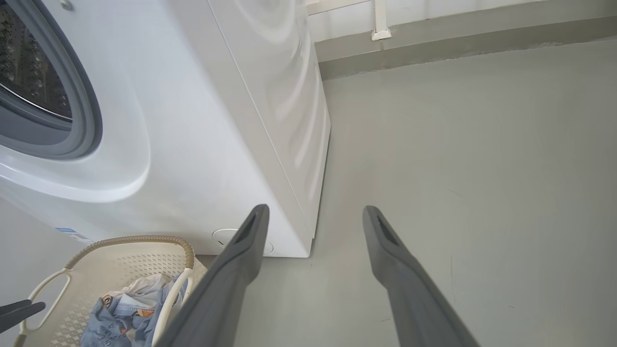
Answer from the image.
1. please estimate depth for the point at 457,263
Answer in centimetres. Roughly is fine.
about 37 cm
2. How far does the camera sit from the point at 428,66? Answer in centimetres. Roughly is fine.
about 79 cm
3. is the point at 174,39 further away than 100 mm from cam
yes
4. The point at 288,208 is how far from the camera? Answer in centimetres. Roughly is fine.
about 33 cm
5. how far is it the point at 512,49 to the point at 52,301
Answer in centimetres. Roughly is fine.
about 130 cm
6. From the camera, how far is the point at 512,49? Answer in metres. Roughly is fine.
about 0.73 m
